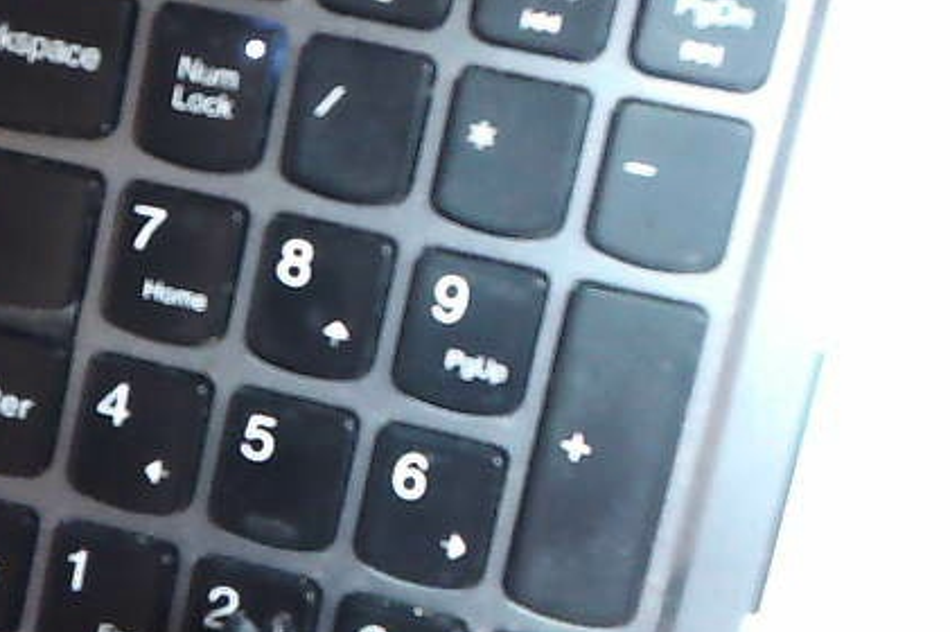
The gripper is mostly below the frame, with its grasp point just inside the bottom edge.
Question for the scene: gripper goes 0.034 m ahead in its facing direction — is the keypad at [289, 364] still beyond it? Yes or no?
No

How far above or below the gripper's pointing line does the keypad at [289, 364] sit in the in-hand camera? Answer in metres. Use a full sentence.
In the end effector frame, the vertical misalignment between the approach axis and the keypad at [289, 364] is 0.014 m up.

